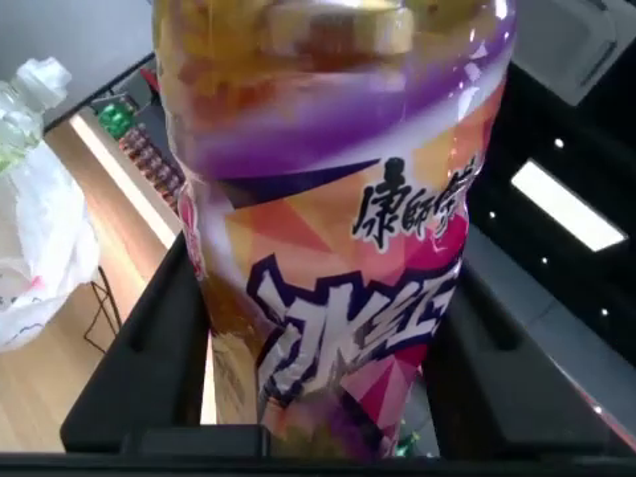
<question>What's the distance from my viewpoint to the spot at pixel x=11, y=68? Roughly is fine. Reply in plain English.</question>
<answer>Around 63 centimetres.</answer>
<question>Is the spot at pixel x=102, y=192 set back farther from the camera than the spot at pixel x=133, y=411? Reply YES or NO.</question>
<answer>YES</answer>
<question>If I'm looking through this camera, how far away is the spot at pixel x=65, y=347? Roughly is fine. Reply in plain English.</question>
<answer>I'd estimate 50 centimetres.</answer>
